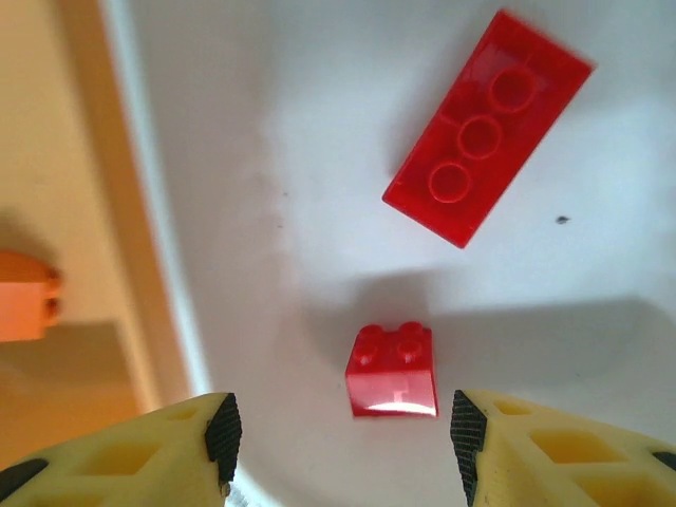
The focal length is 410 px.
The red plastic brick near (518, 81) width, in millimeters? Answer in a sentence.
For the red plastic brick near (518, 81), the width is 30 millimetres.
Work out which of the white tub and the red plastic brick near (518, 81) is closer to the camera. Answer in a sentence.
Between the white tub and the red plastic brick near (518, 81), the one that comes first in depth is the red plastic brick.
